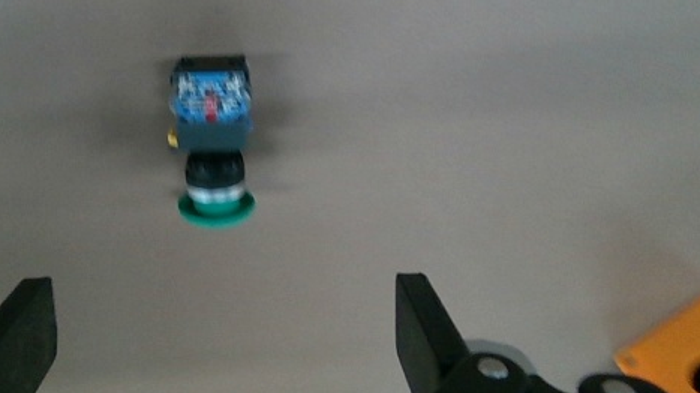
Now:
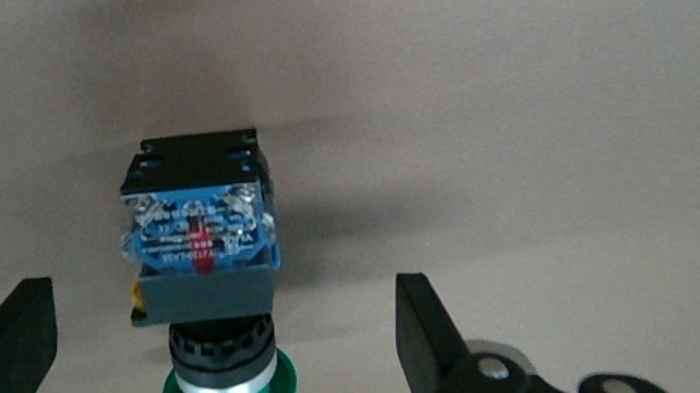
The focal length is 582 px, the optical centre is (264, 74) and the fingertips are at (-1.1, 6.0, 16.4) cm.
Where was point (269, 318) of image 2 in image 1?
[241, 157]
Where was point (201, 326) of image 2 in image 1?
[205, 153]
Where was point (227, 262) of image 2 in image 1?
[224, 119]
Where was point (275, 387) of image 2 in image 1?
[242, 203]
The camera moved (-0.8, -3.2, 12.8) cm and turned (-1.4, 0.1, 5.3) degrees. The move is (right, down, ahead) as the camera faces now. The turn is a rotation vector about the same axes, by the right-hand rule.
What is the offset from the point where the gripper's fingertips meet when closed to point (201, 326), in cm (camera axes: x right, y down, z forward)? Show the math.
Match in image 1: (205, 153)
Lens distortion: small
Without the rotation = (205, 153) rotated by (1.4, -0.1, -5.3) degrees = (211, 144)
Parallax in y = 144 - 326 = -182 px
Pixels from centre = 144 - 74 = 70 px
Depth = (focal length * move down - pixels from centre * move ahead) / parallax = (582 * (-3.2) - 70 * 12.8) / (-182) = (-1862.4 - 896) / (-182) = -2758.4 / (-182) = 15.2 cm
Right of the camera = (x - centre x) * depth / focal length = (201 - 264) * 15.2 / 582 = -1.6 cm
Down from the camera = (y - centre y) * depth / focal length = (326 - 74) * 15.2 / 582 = 6.6 cm
Offset = (right, down, depth) - fingertips = (-1.6, 6.6, 15.2) - (-1.1, 6.0, 16.4) = (-0.5, 0.6, -1.2) cm
Between the fingers? yes
